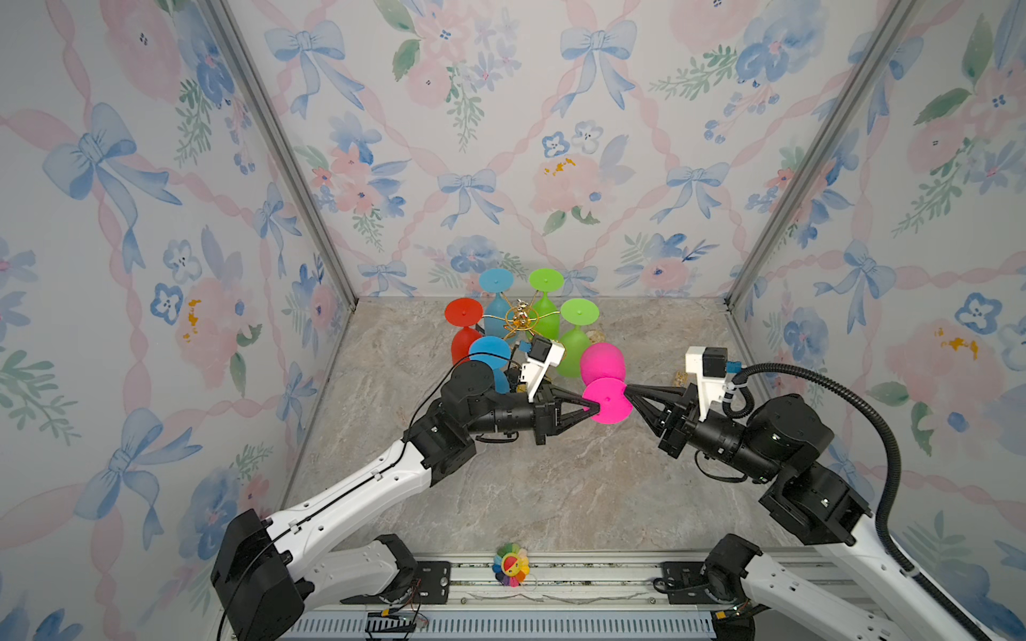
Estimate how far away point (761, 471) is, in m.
0.49
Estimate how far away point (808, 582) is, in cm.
58.8
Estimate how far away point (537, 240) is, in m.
1.11
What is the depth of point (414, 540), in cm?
80.9
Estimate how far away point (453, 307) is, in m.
0.79
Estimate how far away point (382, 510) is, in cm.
47.9
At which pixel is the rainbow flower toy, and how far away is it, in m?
(511, 565), 0.766 m
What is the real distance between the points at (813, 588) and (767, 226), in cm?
85.2
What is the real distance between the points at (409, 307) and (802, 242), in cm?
106.6
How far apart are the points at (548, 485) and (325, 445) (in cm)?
52.5
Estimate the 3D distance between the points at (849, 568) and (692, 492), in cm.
42.8
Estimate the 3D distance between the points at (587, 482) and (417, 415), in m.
0.48
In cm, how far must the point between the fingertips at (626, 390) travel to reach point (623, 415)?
4.2
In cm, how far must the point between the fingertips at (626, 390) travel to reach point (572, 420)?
9.2
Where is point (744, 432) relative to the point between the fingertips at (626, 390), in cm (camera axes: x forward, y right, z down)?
-9.2, 12.2, 4.2
